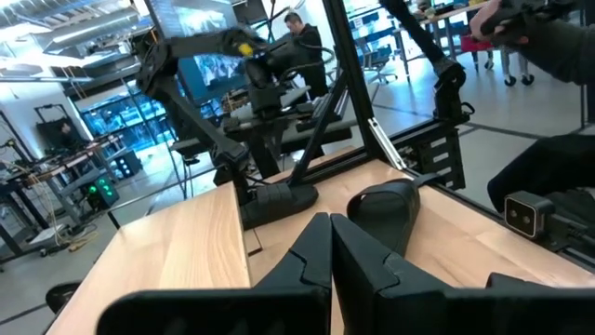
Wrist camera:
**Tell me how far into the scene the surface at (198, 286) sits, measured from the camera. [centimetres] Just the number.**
27.5

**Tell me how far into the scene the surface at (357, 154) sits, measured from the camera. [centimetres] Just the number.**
82.0

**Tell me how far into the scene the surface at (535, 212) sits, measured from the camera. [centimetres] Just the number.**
36.2

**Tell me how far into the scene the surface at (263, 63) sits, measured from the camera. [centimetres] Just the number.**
57.9

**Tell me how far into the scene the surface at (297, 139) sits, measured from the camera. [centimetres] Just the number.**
99.5

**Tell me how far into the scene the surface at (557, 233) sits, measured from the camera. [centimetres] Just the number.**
35.8

